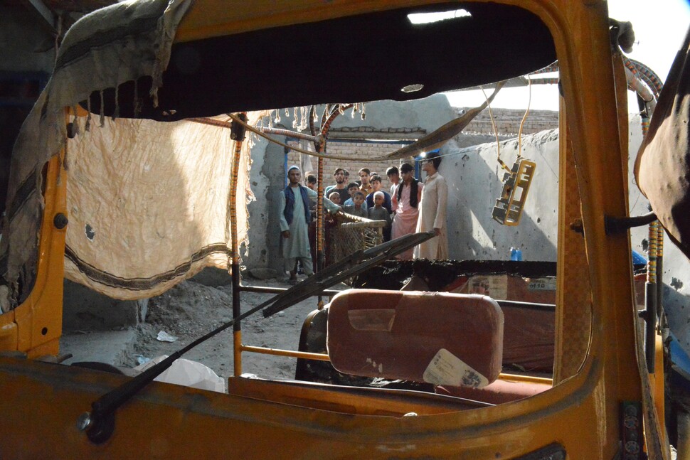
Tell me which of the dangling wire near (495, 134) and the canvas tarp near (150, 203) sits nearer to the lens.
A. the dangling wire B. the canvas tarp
A
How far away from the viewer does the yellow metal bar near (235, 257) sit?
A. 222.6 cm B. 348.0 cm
A
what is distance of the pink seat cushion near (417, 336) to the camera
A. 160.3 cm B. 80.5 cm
A
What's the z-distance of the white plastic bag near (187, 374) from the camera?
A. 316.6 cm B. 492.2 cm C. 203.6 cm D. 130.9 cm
C
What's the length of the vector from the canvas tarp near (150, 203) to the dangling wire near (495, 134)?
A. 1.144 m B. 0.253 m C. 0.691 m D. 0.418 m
A
